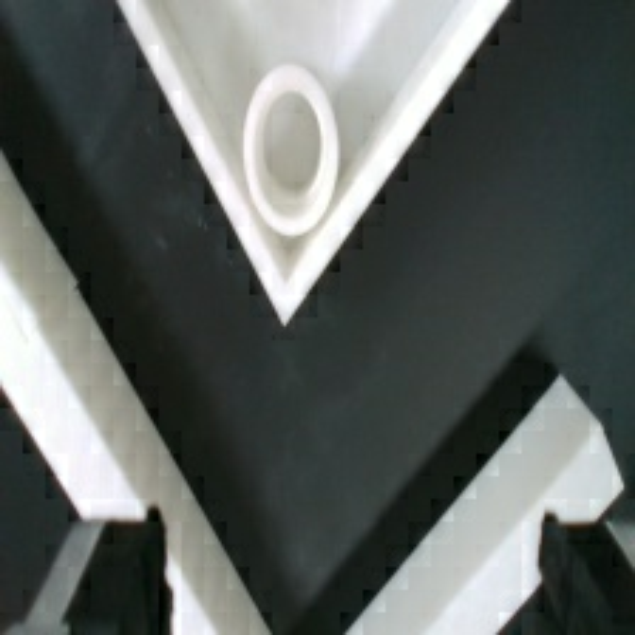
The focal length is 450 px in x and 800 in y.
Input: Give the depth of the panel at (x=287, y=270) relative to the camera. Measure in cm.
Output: The panel at (x=287, y=270) sits about 15.9 centimetres away.
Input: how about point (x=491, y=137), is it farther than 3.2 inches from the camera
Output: Yep
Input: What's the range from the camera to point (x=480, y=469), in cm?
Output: 20.6 centimetres, roughly.
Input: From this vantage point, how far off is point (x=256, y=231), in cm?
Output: Approximately 15.0 centimetres.
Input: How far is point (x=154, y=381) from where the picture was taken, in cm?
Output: I'd say 19.3 centimetres.
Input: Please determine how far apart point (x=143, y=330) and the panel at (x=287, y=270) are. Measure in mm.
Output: ~71 millimetres
